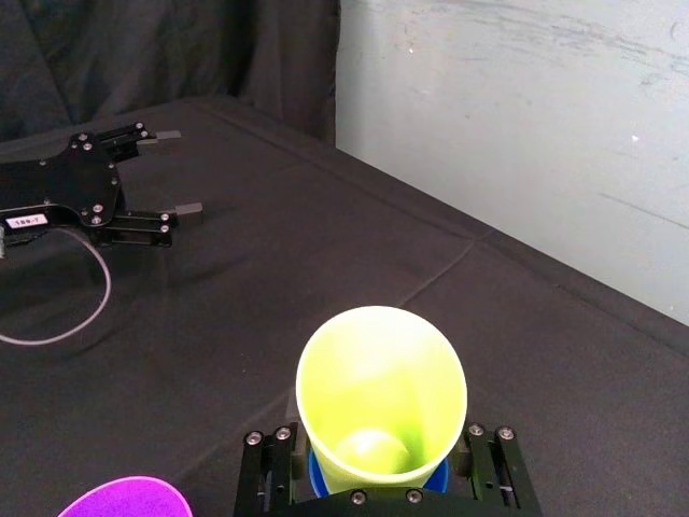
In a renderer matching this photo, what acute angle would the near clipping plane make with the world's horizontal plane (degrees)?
50
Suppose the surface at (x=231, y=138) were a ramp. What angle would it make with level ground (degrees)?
0
